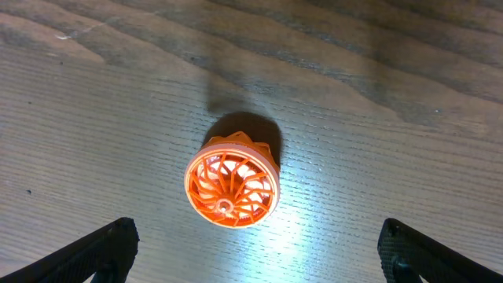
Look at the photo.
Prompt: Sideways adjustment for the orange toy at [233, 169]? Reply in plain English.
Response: 0.010 metres to the left or so.

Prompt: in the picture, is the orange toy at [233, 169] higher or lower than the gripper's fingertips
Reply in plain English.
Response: In the picture, the orange toy at [233, 169] appears higher than the gripper's fingertips.

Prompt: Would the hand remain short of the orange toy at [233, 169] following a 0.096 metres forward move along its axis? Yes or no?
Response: No

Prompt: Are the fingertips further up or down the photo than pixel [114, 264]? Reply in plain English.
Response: In the photo, the fingertips appear further up.

